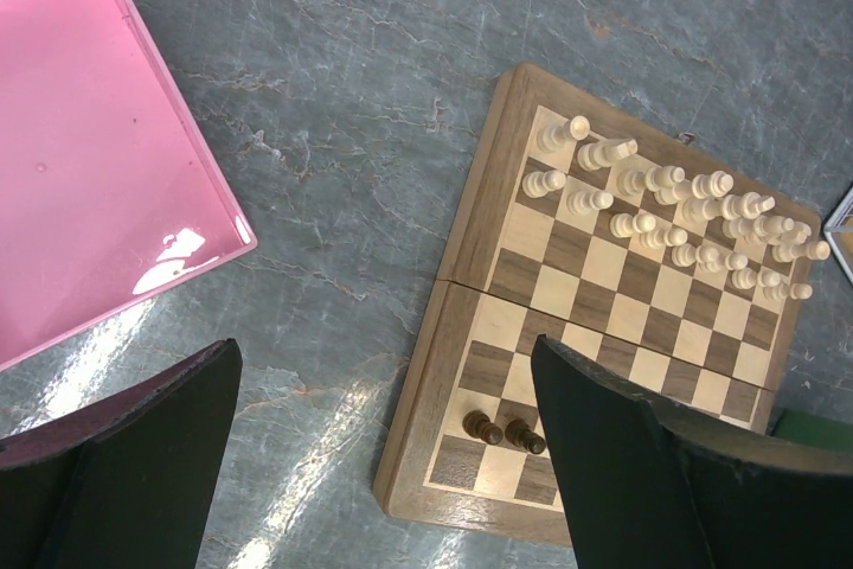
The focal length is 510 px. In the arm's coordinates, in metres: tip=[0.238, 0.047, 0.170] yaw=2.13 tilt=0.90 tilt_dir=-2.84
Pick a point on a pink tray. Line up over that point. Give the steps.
Pink tray: pixel (61, 208)
Spot straight below the gripper: (304, 313)
Gap right in the image ≈ -0.124 m
Gap up in the image ≈ 0.056 m
Image right, in the arm's axes = (cos(yaw), sin(yaw)) = (cos(2.13), sin(2.13)) = (-0.531, 0.848)
Image up, in the arm's axes = (-sin(yaw), cos(yaw)) = (-0.848, -0.531)
Move = gap right × image right + gap up × image up = -0.124 × (-0.531, 0.848) + 0.056 × (-0.848, -0.531) = (0.018, -0.135) m
Goal = tip + move = (0.238, 0.047) + (0.018, -0.135) = (0.256, -0.088) m
Distance to move = √(0.018² + (-0.135)²) = 0.136 m
Lined up before the move (within 0.02 m)? 0.136 ≥ 0.02, so no
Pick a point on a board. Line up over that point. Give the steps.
Board: pixel (542, 275)
Spot straight below the gripper: (304, 313)
Gap right in the image ≈ 0.144 m
Gap up in the image ≈ 0.022 m
Image right, in the arm's axes = (cos(yaw), sin(yaw)) = (cos(2.13), sin(2.13)) = (-0.531, 0.848)
Image up, in the arm's axes = (-sin(yaw), cos(yaw)) = (-0.848, -0.531)
Move = gap right × image right + gap up × image up = 0.144 × (-0.531, 0.848) + 0.022 × (-0.848, -0.531) = (-0.095, 0.110) m
Goal = tip + move = (0.238, 0.047) + (-0.095, 0.110) = (0.143, 0.157) m
Distance to move = √((-0.095)² + 0.110²) = 0.145 m
Lined up before the move (within 0.02 m)? 0.145 ≥ 0.02, so no
